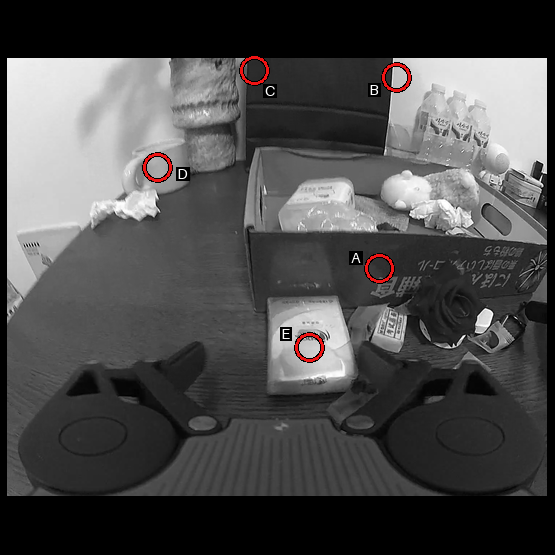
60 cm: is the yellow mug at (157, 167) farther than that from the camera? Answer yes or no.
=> no
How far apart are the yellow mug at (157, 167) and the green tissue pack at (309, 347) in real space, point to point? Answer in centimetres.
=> They're about 37.0 cm apart.
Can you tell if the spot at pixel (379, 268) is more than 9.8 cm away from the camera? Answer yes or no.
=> yes
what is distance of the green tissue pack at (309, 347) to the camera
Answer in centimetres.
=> Maybe 15.2 cm.
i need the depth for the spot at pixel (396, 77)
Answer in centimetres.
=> It's 42.2 cm away.
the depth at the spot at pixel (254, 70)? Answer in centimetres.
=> Estimated at 35.7 cm.
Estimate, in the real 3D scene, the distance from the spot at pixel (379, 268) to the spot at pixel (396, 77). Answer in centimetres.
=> approx 53.1 cm
